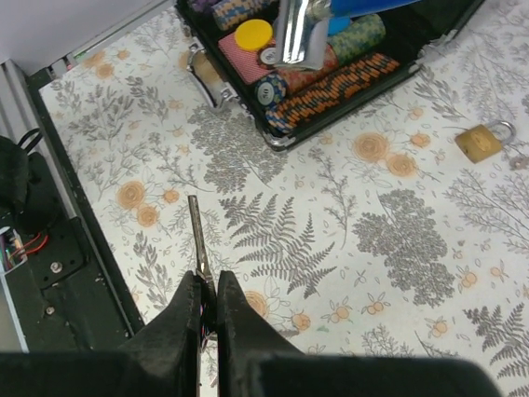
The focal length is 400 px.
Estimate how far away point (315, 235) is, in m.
0.457
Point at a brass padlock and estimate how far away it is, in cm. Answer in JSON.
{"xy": [481, 142], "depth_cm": 43.6}
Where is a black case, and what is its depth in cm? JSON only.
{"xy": [429, 20], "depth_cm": 46.1}
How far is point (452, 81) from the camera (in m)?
0.479
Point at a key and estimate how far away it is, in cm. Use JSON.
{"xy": [522, 160], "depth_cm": 43.0}
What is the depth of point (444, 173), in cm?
44.6
